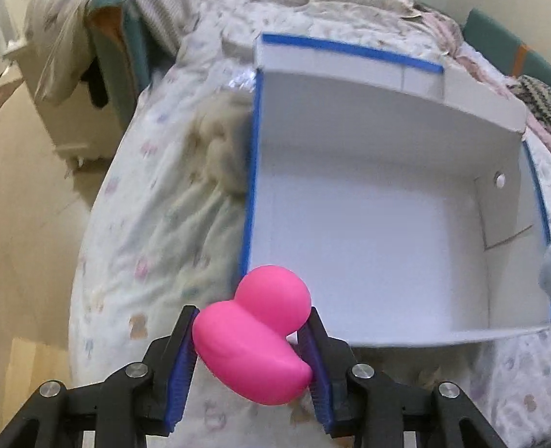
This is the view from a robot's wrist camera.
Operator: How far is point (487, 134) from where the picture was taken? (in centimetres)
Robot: 28.3 cm or so.
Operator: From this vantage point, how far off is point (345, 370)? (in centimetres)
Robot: Its depth is about 8.0 cm.
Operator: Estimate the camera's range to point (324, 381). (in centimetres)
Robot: The depth is 7.7 cm.
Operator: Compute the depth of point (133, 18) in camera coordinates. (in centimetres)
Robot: It's about 37.4 cm away.
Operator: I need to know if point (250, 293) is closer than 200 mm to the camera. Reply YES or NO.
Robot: YES
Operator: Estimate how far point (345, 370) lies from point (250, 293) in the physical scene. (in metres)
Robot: Close to 0.041 m.
